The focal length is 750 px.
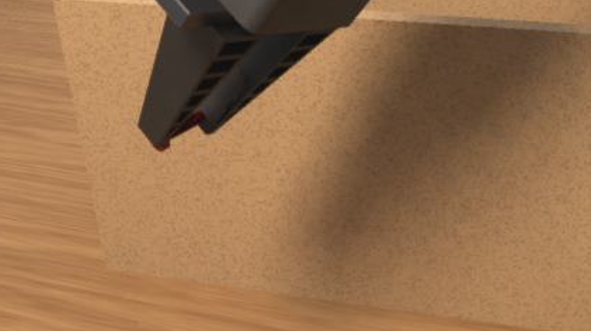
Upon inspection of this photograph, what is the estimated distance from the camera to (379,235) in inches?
15.70

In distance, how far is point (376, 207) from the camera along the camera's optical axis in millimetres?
390

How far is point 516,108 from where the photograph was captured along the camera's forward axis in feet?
1.113

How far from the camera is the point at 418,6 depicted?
20.55 inches

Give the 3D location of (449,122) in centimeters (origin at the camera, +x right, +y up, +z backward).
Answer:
(7.4, 2.1, -35.3)

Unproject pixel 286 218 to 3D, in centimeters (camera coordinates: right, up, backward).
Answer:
(-0.4, -2.8, -41.1)

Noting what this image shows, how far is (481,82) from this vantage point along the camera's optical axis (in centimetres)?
33.8

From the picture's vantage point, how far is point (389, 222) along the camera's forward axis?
1.289 ft

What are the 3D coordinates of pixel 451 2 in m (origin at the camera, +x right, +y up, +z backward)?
(0.110, 0.115, -0.513)

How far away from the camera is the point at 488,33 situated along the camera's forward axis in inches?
12.79

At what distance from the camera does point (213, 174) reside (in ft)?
1.344

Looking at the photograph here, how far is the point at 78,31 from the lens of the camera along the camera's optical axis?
388 millimetres
